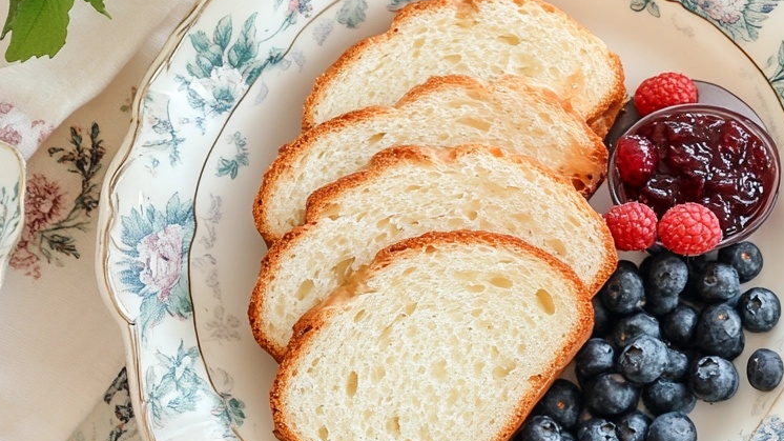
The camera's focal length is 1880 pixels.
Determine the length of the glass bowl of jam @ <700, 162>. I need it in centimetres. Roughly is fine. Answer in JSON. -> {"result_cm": 6}
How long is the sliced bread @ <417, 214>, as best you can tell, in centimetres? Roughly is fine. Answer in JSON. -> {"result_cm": 11}
